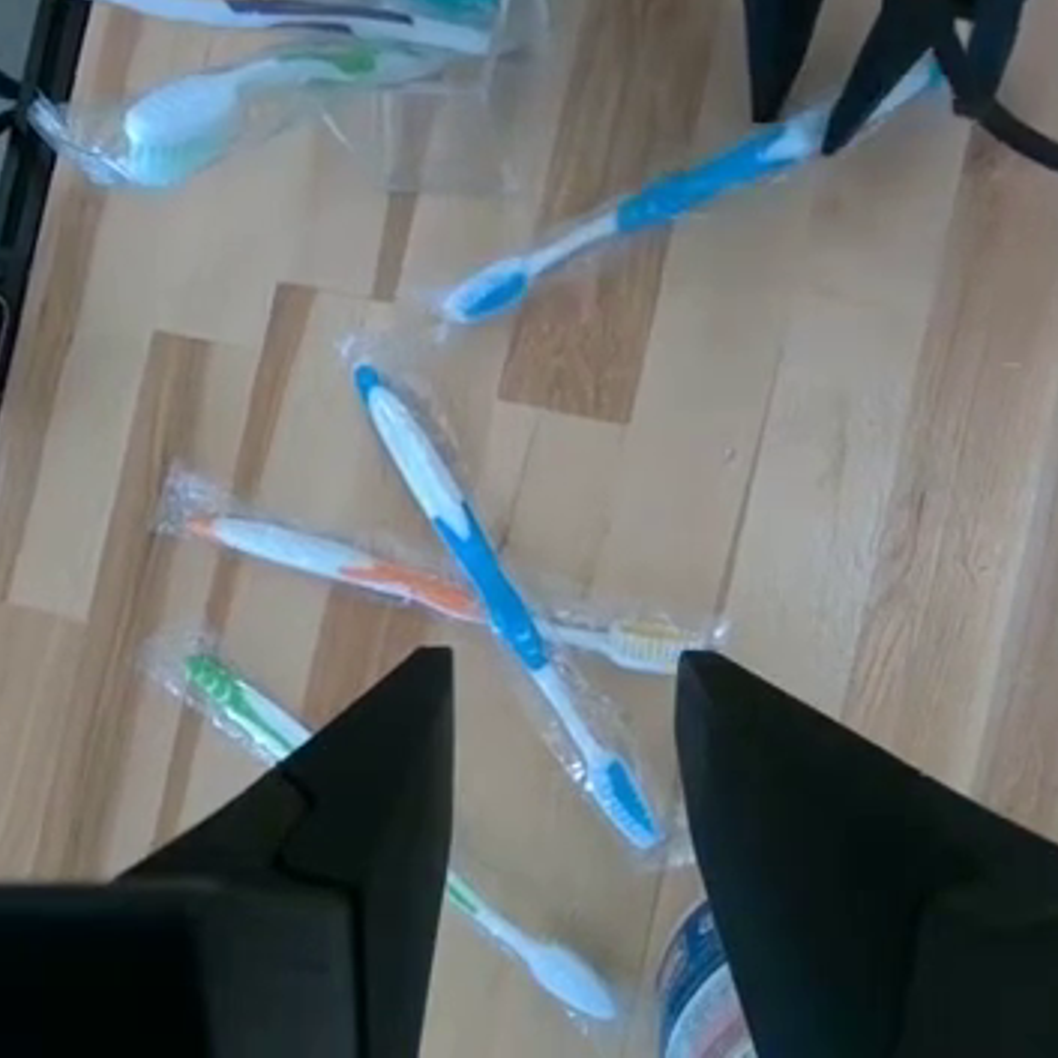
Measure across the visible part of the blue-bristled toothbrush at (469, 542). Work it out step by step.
Physical span ≈ 18.6 cm
Opposite edges: (366, 364), (647, 846)
Span in the image = √((647 - 366)² + (846 - 364)²) = 558 px
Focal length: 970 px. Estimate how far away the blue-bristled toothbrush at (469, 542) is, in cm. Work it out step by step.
Depth = focal length × physical span / span in the image = 970 × 18.6 / 558 = 32.3 cm
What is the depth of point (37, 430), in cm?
36.3
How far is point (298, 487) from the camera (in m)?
0.347
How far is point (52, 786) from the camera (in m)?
0.356
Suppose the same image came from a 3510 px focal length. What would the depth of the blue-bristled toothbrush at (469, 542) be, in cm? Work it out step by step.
Depth = focal length × physical span / span in the image = 3510 × 18.6 / 558 = 117.0 cm
